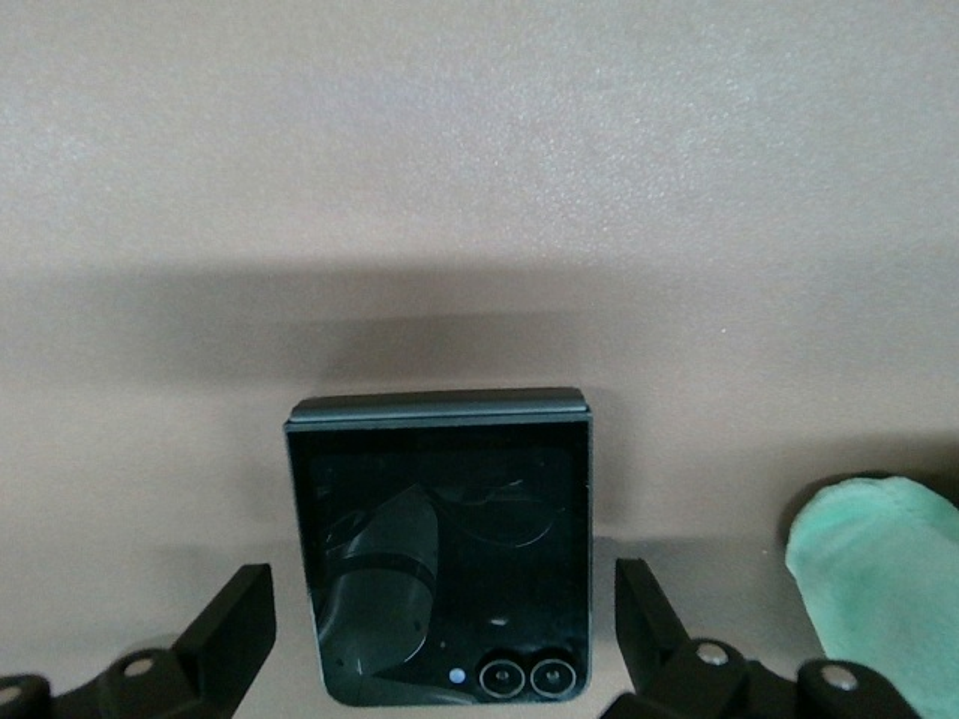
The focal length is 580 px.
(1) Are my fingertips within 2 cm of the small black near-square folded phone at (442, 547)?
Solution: no
